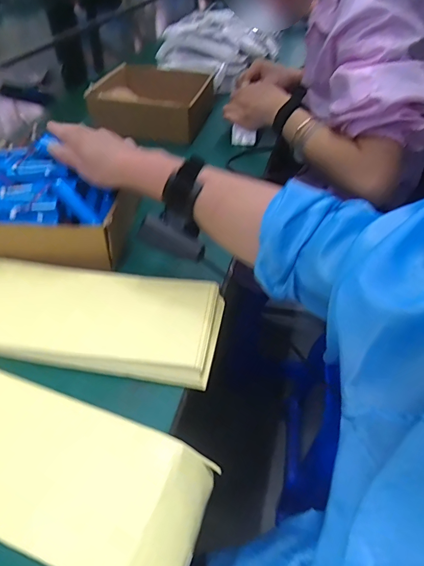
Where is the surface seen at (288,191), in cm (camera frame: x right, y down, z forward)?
(6.8, -8.1, 35.3)

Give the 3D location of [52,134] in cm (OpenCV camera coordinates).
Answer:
(-19.0, -17.6, 47.8)

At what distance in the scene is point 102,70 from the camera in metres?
2.509

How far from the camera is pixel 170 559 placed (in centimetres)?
28.3

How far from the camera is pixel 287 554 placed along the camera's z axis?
1.276ft

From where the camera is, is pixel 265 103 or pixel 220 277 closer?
pixel 220 277

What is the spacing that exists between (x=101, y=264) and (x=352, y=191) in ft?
1.344

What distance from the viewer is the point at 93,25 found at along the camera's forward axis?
2214 mm

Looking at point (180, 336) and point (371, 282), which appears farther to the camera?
point (180, 336)

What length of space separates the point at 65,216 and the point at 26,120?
0.735 metres

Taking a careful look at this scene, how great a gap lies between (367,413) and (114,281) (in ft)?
0.929

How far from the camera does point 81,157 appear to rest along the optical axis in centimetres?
42.8

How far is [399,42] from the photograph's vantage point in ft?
1.682

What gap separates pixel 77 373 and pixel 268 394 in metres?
0.887

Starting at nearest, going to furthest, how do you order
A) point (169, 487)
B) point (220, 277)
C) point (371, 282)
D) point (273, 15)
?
1. point (371, 282)
2. point (169, 487)
3. point (220, 277)
4. point (273, 15)

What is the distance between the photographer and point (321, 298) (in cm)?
32.7

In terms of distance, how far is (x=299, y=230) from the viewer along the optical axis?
0.330 metres

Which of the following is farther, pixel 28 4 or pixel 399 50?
pixel 28 4

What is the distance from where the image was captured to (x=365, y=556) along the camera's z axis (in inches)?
8.81

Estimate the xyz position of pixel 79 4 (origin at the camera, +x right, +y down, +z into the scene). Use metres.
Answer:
(-0.691, -1.455, 2.102)

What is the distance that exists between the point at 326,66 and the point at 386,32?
0.091 metres

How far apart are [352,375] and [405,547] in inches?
4.14

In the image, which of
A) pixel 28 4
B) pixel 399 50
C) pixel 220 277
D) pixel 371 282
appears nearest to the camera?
pixel 371 282
